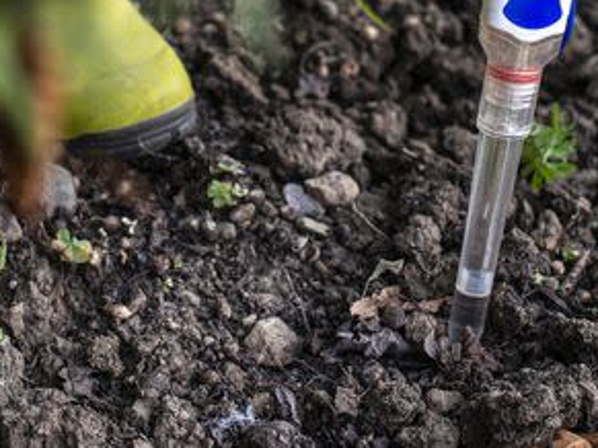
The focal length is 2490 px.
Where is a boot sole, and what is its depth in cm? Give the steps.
Position in the image: (138, 138)
Edge pixels: (70, 155), (198, 120)
Size in the image = sqrt((198 - 70)^2 + (155 - 120)^2) = 133 px
Real size ≈ 6.1 cm
Distance = focal length * real size / size in the image = 2490 * 6.1 / 133 = 114.2 cm
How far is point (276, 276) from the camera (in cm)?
111.3
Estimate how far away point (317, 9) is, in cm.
126.0
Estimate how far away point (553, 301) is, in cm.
110.1
